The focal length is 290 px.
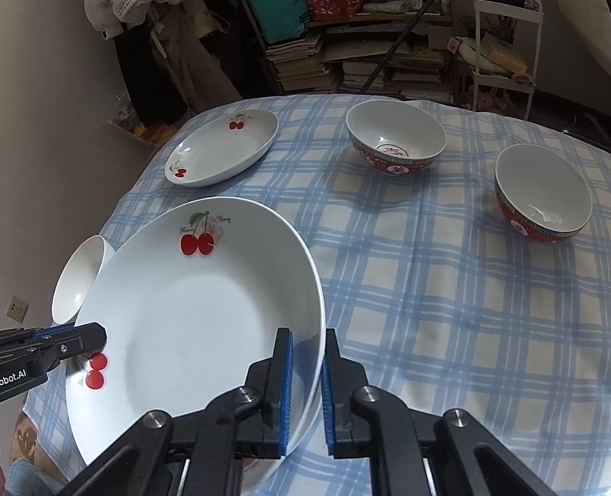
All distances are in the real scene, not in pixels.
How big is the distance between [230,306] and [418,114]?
305 mm

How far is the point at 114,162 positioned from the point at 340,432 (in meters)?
1.353

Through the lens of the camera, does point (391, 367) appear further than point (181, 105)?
No

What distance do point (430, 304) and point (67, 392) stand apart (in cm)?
28.3

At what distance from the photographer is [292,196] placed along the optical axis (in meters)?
0.327

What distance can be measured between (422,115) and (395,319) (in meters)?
0.243

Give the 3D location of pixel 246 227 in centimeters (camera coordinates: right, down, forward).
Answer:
(-3.5, -1.2, 16.9)

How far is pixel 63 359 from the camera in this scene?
0.426ft

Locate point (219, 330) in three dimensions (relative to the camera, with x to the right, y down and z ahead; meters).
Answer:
(-0.048, 0.046, 0.156)

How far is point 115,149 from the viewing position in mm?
1023

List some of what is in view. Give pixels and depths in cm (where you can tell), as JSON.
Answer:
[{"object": "blue checked tablecloth", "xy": [424, 304], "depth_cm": 22.8}, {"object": "white cart", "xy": [505, 42]}, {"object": "plain white bowl", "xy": [77, 280], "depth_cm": 33.6}]

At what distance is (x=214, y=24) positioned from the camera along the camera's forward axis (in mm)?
826

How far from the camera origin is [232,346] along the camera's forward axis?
0.486ft

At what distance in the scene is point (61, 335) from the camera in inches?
5.26

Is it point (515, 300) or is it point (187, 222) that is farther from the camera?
point (515, 300)

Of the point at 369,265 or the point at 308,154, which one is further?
the point at 308,154

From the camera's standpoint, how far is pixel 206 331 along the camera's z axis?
0.158 metres

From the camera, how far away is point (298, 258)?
0.140 m
